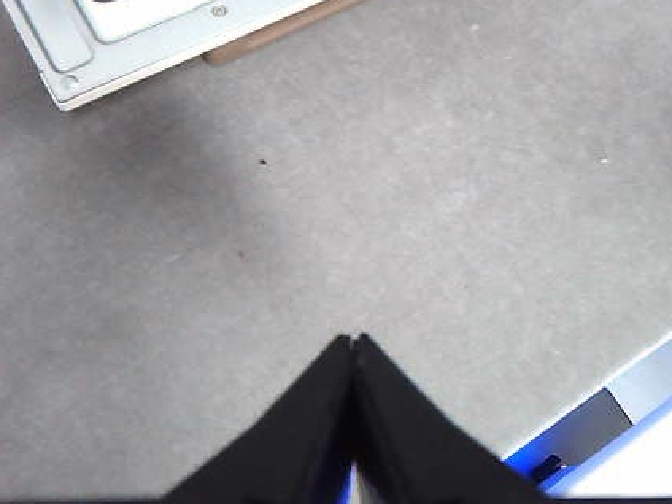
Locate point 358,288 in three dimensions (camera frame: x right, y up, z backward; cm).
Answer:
(1.1, -1.8, -35.2)

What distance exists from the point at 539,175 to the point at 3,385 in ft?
0.905

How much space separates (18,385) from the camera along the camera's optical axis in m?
0.324

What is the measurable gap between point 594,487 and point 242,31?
0.893 ft

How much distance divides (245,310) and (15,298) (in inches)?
4.07

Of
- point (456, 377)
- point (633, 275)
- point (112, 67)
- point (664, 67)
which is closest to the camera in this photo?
point (112, 67)

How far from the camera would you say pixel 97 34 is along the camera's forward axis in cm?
32.6

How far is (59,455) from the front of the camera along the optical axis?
0.319m

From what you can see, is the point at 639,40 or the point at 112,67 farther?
the point at 639,40

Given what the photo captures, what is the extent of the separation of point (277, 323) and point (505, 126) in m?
0.161

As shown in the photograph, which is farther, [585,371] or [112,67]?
[585,371]

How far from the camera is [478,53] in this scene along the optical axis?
393 mm

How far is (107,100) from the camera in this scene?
363 millimetres

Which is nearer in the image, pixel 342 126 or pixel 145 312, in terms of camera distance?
pixel 145 312

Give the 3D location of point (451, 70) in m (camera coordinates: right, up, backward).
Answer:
(0.063, 0.099, -0.389)

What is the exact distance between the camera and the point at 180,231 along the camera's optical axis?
1.148 ft

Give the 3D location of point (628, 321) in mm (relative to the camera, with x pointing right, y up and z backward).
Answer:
(146, -35, -361)

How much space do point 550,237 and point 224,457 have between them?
307 mm

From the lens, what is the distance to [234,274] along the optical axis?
1.140 ft

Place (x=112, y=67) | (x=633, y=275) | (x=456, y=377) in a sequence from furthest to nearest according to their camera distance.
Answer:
(x=633, y=275), (x=456, y=377), (x=112, y=67)

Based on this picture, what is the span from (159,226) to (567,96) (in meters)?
0.229

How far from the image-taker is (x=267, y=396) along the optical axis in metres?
0.335

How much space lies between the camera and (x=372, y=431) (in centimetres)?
9.9
